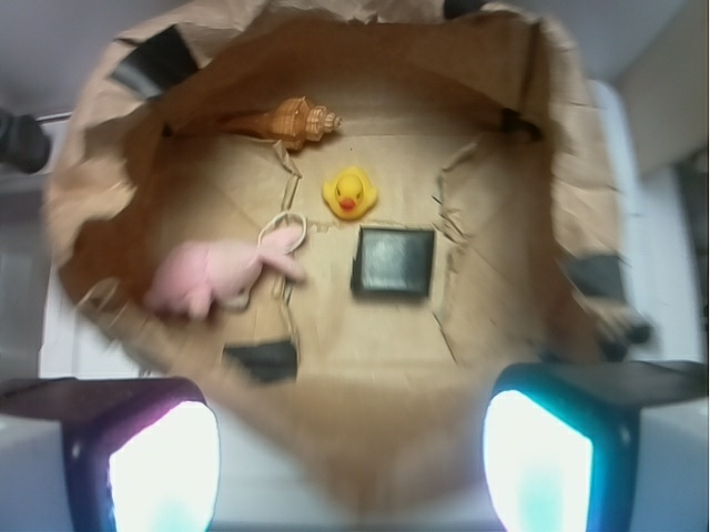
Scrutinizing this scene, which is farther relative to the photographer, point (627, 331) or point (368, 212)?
point (368, 212)

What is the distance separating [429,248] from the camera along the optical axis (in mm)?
218

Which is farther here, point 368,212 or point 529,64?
point 368,212

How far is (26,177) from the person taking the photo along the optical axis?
0.265 m

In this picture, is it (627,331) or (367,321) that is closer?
(627,331)

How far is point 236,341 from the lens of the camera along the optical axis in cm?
22.7

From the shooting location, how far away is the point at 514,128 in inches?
9.32

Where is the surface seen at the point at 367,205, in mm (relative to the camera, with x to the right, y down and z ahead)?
(19, -42, 235)

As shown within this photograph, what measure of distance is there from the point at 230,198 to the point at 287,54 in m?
0.097

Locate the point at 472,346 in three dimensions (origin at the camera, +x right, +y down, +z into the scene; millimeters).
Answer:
(83, 46, 223)

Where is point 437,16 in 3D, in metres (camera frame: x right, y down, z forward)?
(0.049, -0.126, 0.172)

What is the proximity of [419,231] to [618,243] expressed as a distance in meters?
0.107

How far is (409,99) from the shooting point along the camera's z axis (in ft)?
0.807

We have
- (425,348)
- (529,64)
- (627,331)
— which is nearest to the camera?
(627,331)

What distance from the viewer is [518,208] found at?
0.777 feet

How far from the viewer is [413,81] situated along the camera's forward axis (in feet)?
0.785

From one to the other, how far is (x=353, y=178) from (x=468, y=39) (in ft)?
0.318

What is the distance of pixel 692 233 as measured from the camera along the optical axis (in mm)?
228

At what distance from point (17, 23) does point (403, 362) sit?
0.327 m

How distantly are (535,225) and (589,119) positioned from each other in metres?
0.097

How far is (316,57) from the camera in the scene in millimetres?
223

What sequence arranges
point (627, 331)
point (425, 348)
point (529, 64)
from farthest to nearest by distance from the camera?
point (425, 348)
point (529, 64)
point (627, 331)

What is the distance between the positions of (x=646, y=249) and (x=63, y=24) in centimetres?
40.5
